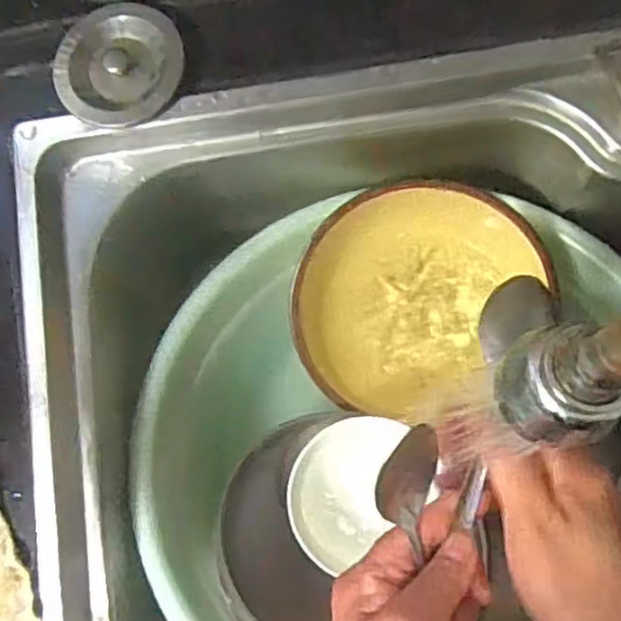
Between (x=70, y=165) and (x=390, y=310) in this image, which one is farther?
(x=390, y=310)

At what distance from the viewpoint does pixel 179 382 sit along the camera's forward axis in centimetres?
50.7

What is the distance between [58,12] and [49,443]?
276 millimetres

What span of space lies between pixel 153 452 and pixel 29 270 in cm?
14.7

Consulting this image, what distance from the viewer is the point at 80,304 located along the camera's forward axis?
44.7 cm

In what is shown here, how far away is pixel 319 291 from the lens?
20.65 inches

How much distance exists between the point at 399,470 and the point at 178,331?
0.238 meters

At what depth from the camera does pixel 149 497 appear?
1.528ft

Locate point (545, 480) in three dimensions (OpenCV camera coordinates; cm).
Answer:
(10.6, 7.6, 31.4)

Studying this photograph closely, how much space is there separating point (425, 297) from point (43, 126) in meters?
0.299

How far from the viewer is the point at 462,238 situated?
526mm

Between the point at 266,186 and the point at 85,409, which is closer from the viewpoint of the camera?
the point at 85,409

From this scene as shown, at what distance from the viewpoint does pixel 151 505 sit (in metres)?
0.464

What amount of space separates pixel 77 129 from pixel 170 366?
0.561 ft

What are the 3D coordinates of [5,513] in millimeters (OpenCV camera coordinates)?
(-188, 125, 423)

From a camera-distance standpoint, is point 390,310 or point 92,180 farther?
point 390,310

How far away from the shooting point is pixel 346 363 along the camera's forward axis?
53.2 cm

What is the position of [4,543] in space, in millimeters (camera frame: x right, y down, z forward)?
(-185, 141, 415)

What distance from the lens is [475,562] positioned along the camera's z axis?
0.315 m

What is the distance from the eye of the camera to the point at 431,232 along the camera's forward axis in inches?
20.88

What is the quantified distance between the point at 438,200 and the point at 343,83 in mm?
132
